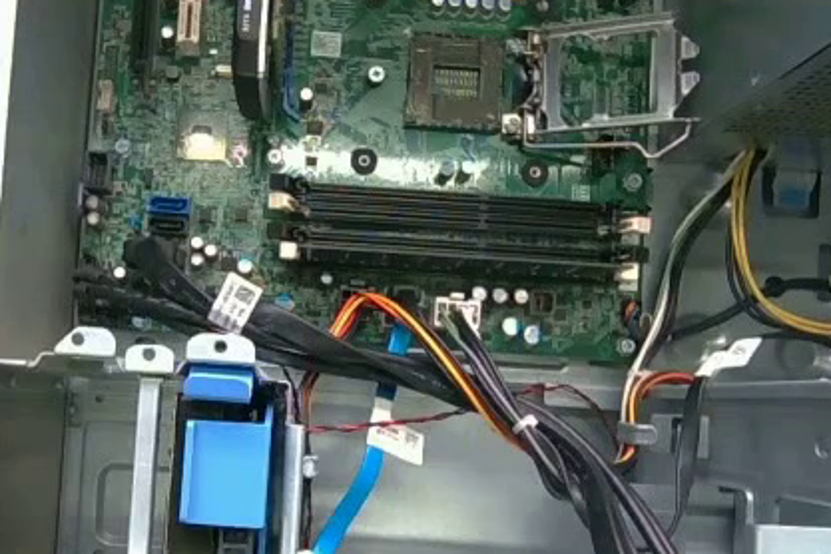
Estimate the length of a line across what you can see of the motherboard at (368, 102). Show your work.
Real span ≈ 22.6 cm
Edges: (94, 83), (625, 121)
Span in the image = sqrt((625 - 94)^2 + (121 - 83)^2) = 532 px
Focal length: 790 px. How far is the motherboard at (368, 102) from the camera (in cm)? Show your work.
Distance from the camera = focal length * real span / span in the image = 790 * 22.6 / 532 = 33.6 cm
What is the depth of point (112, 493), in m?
0.352
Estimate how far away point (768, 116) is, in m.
0.299
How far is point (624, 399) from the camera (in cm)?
32.9
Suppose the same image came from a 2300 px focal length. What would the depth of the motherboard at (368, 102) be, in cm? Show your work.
Distance from the camera = focal length * real span / span in the image = 2300 * 22.6 / 532 = 97.7 cm
